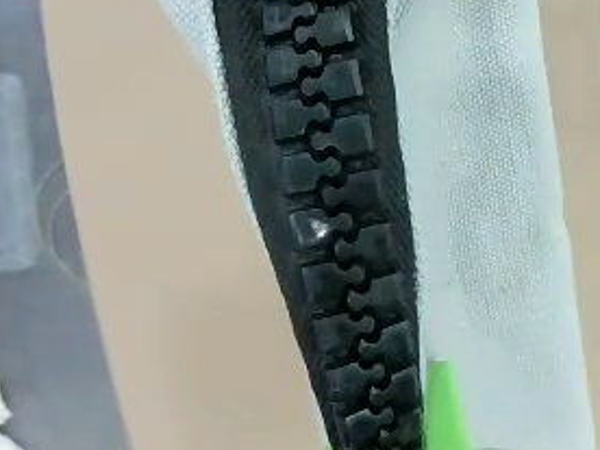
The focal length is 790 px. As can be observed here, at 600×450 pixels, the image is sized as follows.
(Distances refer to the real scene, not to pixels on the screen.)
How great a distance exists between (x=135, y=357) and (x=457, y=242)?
0.46 metres

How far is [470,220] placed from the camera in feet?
0.54

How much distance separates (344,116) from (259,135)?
0.043 feet

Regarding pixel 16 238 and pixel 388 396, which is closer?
pixel 388 396

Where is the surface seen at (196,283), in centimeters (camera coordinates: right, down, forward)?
(-7.5, 4.2, 56.6)

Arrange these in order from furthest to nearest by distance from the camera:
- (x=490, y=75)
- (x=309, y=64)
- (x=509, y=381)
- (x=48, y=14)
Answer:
1. (x=48, y=14)
2. (x=509, y=381)
3. (x=490, y=75)
4. (x=309, y=64)

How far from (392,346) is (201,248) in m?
0.45

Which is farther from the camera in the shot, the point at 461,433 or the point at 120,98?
the point at 120,98

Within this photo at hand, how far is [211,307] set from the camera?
56.8 cm

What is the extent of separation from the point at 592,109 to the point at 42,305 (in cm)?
128.8

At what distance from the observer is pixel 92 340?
60.57 inches

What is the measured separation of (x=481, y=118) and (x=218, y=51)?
0.07 m

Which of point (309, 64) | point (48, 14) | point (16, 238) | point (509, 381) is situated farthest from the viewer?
point (16, 238)

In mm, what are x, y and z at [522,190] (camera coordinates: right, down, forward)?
(48, -7, 166)

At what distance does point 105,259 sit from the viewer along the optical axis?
573mm

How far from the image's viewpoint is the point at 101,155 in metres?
0.56

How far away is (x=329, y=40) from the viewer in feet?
0.35

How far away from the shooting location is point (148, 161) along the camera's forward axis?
55.6 centimetres

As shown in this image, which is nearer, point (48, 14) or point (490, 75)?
point (490, 75)

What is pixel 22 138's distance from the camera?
4.864 feet

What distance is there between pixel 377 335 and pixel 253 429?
0.49 meters

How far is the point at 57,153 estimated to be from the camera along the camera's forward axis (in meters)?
1.48

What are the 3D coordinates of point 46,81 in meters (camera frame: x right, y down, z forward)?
(-0.494, -0.272, 1.463)
